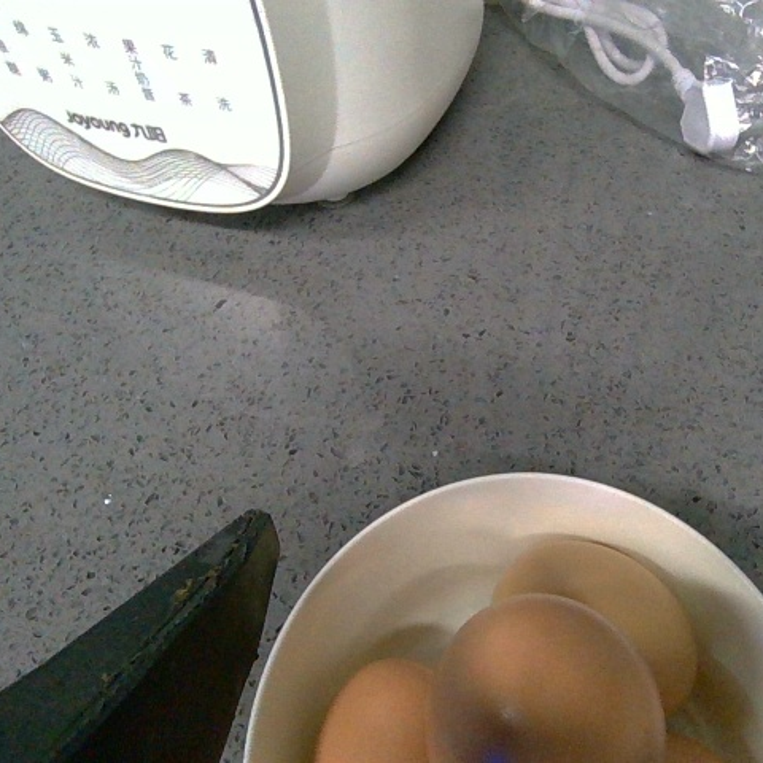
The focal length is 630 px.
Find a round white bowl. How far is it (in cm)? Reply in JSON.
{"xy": [423, 568], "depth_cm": 16.1}
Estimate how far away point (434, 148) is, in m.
0.328
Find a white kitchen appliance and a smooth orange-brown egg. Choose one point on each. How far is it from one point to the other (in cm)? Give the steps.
White kitchen appliance: pixel (189, 104), depth: about 22.4 cm
Smooth orange-brown egg: pixel (588, 573), depth: about 14.8 cm
Offset across the image: about 19.3 cm
Depth offset = 22.4 - 14.8 = 7.6 cm
Straight-line distance = sqrt(offset across the image^2 + depth offset^2) = sqrt(19.3^2 + 7.6^2) = 20.7 cm
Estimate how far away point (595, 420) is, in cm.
22.7
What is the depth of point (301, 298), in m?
0.264
